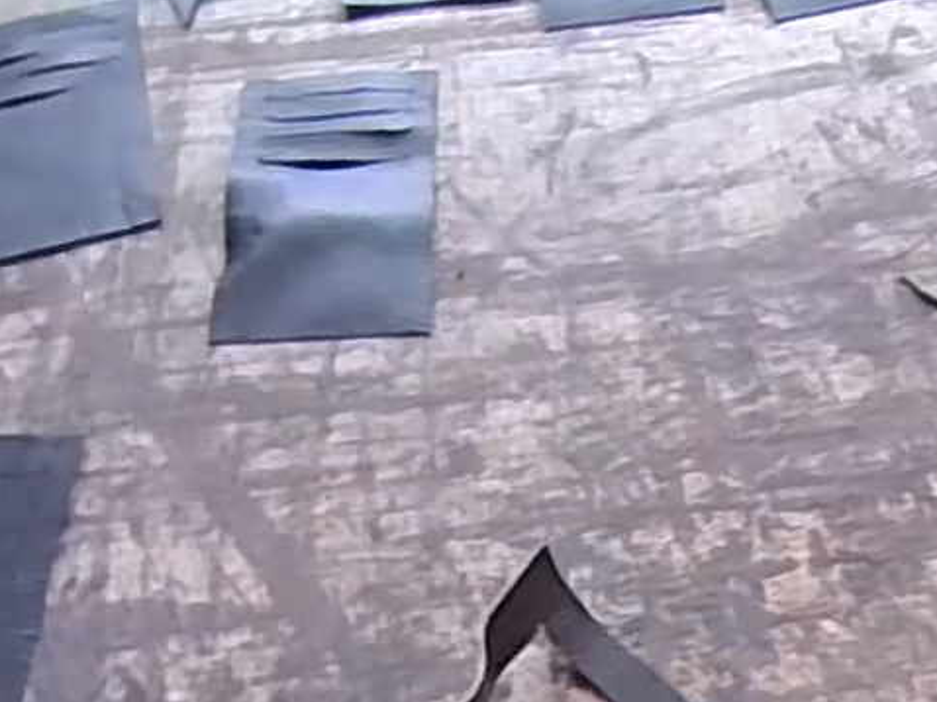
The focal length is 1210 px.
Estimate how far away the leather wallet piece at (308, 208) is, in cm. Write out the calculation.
Opposite edges: (324, 74), (322, 340)
Physical size ~ 10.2 cm
Size in the image = sqrt((324 - 322)**2 + (340 - 74)**2) = 266 px
Depth = focal length * physical size / size in the image = 1210 * 10.2 / 266 = 46.4 cm
